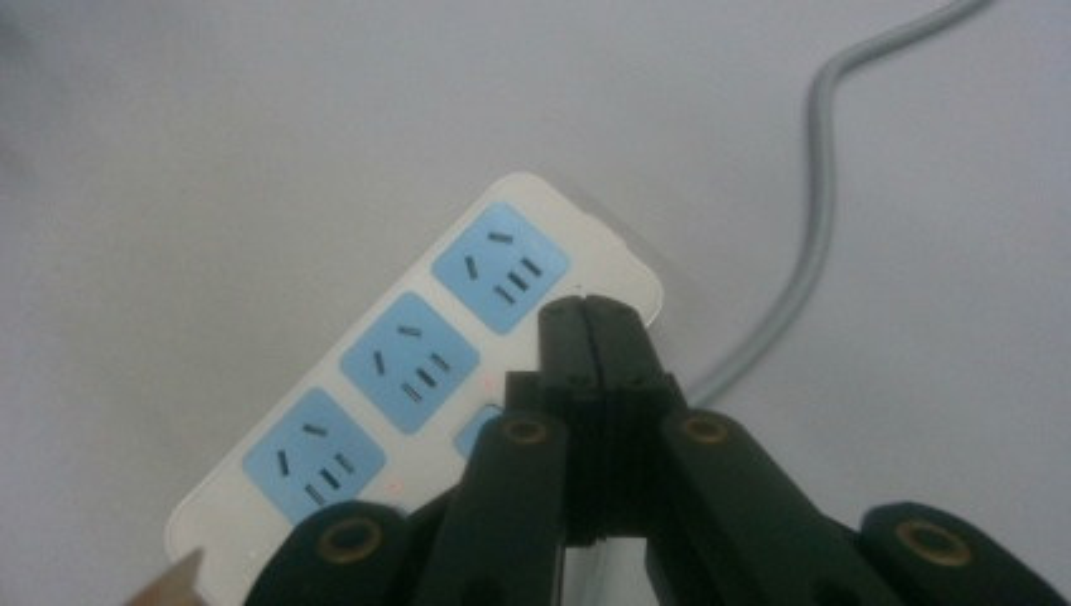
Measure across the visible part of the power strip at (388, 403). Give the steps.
Actual size ~ 15.8 cm
Edge pixels: (205, 554), (604, 227)
Size in pixels = sqrt((604 - 205)**2 + (554 - 227)**2) = 516 px
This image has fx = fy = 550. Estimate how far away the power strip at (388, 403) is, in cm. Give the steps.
Distance from the camera = focal length * actual size / size in pixels = 550 * 15.8 / 516 = 16.8 cm
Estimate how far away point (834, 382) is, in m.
0.194
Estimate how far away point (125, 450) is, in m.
0.200
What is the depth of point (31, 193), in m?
0.223
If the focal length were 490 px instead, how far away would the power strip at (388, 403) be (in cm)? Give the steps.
Distance from the camera = focal length * actual size / size in pixels = 490 * 15.8 / 516 = 15.0 cm
